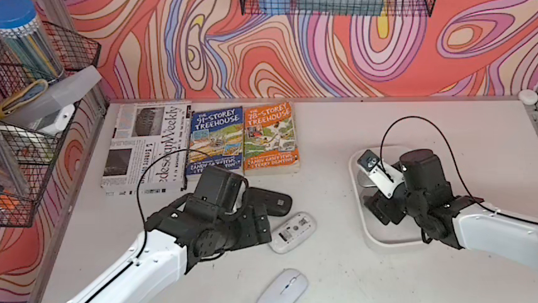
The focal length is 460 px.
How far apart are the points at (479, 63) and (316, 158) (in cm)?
49.1
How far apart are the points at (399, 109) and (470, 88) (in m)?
0.21
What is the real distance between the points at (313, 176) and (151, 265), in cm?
58.3
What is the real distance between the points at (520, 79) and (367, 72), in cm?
41.4
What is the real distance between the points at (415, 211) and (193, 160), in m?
0.54
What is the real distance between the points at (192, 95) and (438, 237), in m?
0.79
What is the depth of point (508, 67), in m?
1.20
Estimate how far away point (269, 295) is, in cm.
88.4
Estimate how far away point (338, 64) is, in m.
1.19
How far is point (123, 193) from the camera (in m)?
1.04
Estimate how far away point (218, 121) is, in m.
1.15
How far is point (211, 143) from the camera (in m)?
1.10
